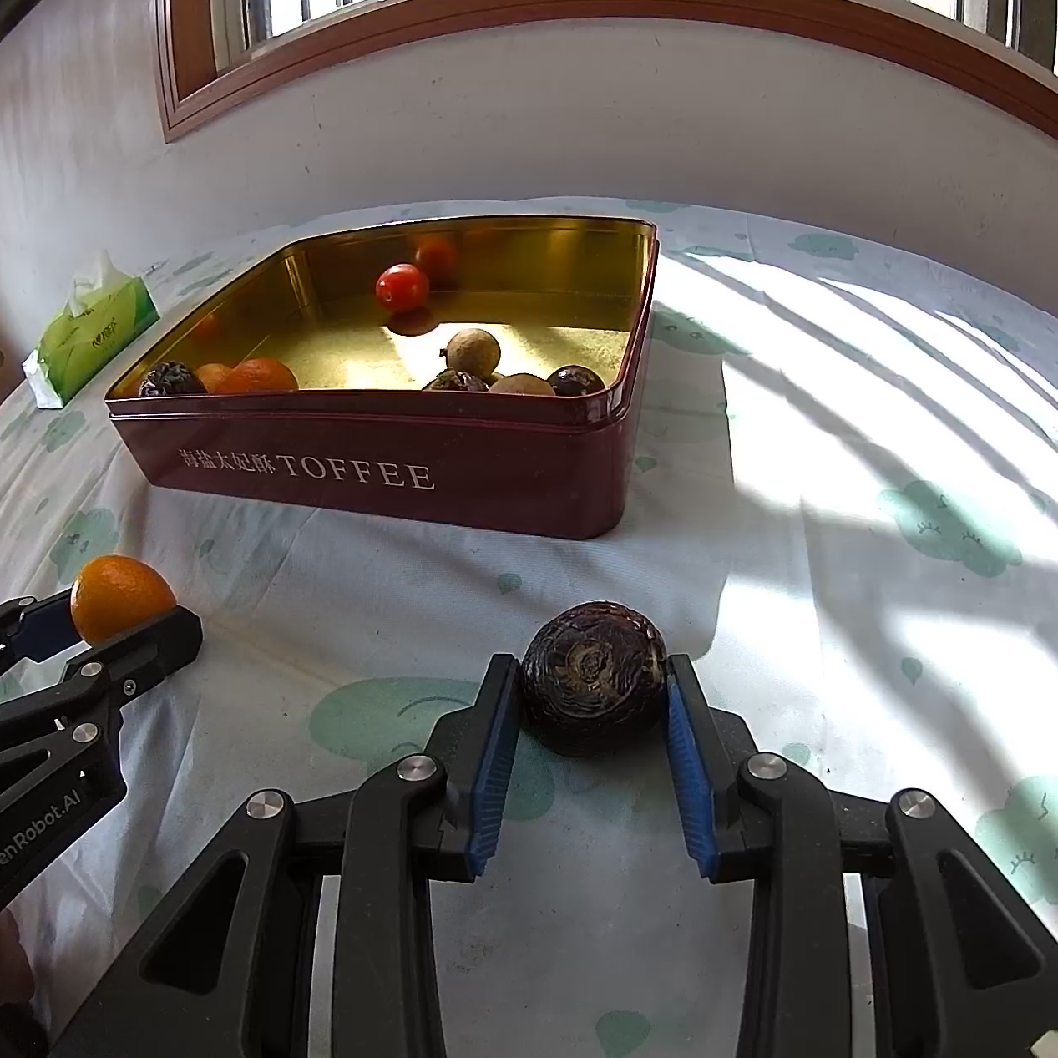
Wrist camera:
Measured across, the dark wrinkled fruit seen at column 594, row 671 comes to 0.031 metres.
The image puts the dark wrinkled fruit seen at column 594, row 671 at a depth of 0.108 metres.
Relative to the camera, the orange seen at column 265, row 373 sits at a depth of 0.165 metres.
